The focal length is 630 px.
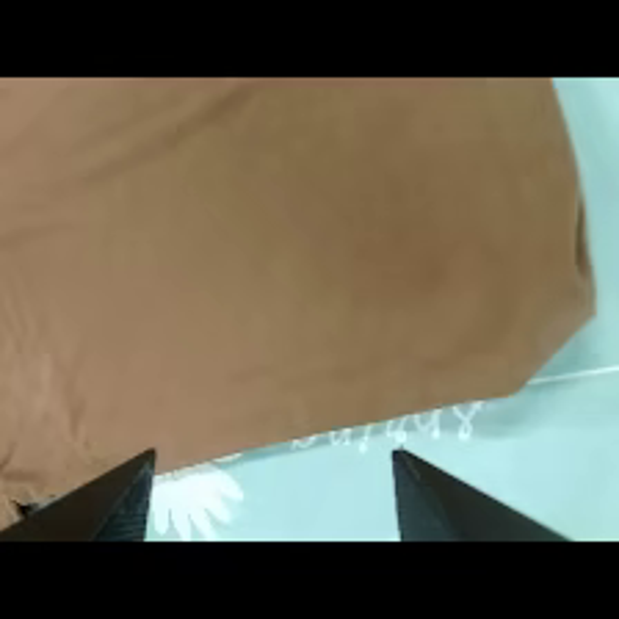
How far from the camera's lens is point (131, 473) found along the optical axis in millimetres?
171

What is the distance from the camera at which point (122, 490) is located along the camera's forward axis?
160 mm

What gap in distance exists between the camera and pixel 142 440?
1.202 ft

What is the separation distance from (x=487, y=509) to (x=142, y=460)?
94mm

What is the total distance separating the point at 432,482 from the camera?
0.546ft

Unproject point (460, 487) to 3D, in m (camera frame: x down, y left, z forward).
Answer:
(0.037, -0.049, 0.163)

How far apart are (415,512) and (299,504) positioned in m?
0.16

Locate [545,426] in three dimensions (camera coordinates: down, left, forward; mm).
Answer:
(32, -107, 245)

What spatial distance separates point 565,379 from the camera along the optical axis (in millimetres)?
236

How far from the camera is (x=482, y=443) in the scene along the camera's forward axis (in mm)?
262

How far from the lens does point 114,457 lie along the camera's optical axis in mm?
383

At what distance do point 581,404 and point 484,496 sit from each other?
10.1cm

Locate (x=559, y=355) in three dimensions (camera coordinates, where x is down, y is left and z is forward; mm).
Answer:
(4, -108, 236)

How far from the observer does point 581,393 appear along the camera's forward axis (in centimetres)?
23.5

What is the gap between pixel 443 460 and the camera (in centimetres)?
27.4
